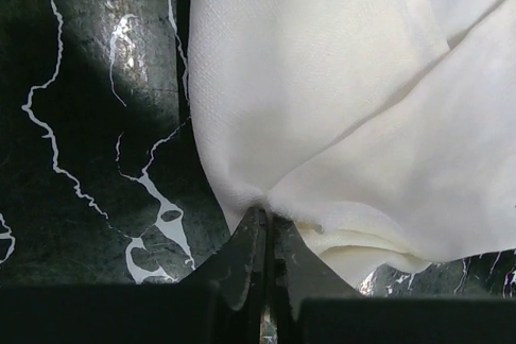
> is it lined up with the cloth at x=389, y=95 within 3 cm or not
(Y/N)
N
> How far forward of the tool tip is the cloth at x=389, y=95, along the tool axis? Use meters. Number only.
0.059
